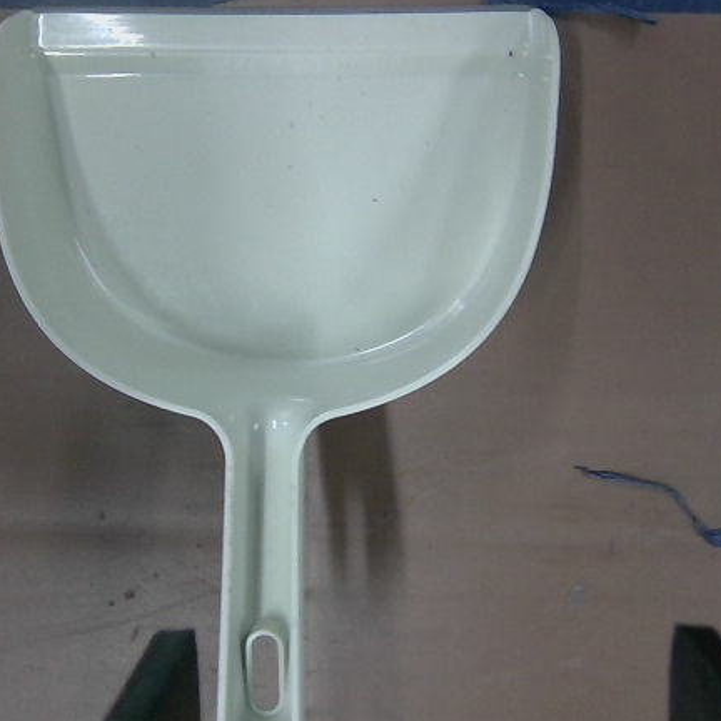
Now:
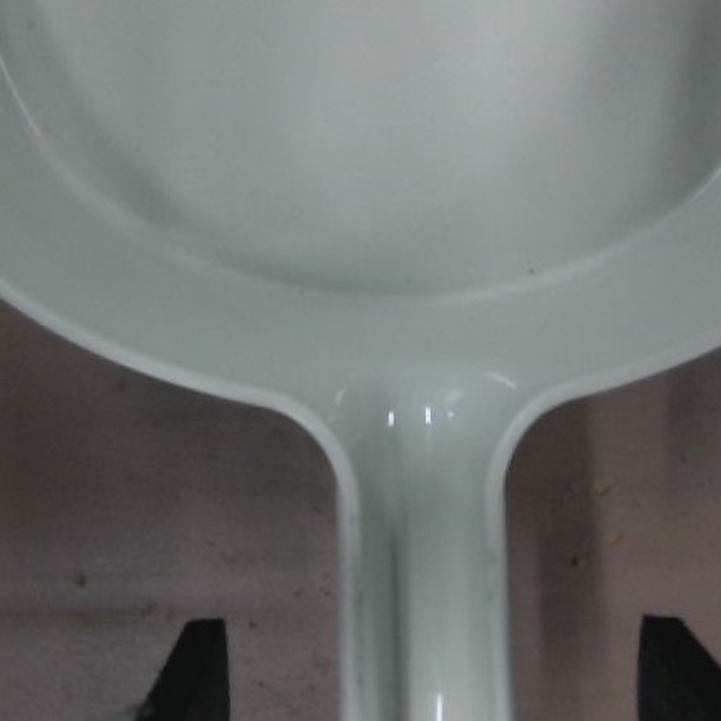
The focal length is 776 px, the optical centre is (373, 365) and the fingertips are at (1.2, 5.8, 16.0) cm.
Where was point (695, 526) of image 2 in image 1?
[454, 497]
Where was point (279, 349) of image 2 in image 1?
[209, 391]
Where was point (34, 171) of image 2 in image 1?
[87, 290]
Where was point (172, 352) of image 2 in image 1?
[155, 393]
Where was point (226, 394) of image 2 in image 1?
[177, 411]
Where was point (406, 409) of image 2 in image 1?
[266, 423]
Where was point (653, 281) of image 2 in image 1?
[405, 361]
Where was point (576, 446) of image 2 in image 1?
[383, 448]
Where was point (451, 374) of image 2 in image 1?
[287, 406]
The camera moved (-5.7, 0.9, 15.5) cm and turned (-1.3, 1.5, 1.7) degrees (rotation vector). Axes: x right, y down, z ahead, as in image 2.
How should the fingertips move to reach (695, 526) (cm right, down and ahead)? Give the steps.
Match in image 1: (454, 497)
Lens distortion: small
Without the rotation = (454, 497) rotated by (1.3, -1.5, -1.7) degrees = (437, 477)
Parallax in x = 437 - 695 = -258 px
Pixels from centre = 437 - 373 = 64 px
Depth = (focal length * move right - pixels from centre * move ahead) / parallax = (776 * (-5.7) - 64 * 15.5) / (-258) = (-4423.2 - 992) / (-258) = -5415.2 / (-258) = 21.0 cm
Right of the camera = (x - centre x) * depth / focal length = (695 - 373) * 21.0 / 776 = 8.7 cm
Down from the camera = (y - centre y) * depth / focal length = (526 - 365) * 21.0 / 776 = 4.4 cm
Offset = (right, down, depth) - fingertips = (8.7, 4.4, 21.0) - (1.2, 5.8, 16.0) = (7.5, -1.4, 5.0) cm
Between the fingers? no
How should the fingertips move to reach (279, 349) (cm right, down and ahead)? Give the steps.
Match in image 1: (209, 391)
Lens distortion: small
Without the rotation = (209, 391) rotated by (1.3, -1.5, -1.7) degrees = (188, 379)
Parallax in x = 188 - 279 = -91 px
Pixels from centre = 188 - 373 = -185 px
Depth = (focal length * move right - pixels from centre * move ahead) / parallax = (776 * (-5.7) - (-185) * 15.5) / (-91) = (-4423.2 - (-2867.5)) / (-91) = -1555.7 / (-91) = 17.1 cm
Right of the camera = (x - centre x) * depth / focal length = (279 - 373) * 17.1 / 776 = -2.1 cm
Down from the camera = (y - centre y) * depth / focal length = (349 - 365) * 17.1 / 776 = -0.4 cm
Offset = (right, down, depth) - fingertips = (-2.1, -0.4, 17.1) - (1.2, 5.8, 16.0) = (-3.3, -6.2, 1.1) cm
Between the fingers? no
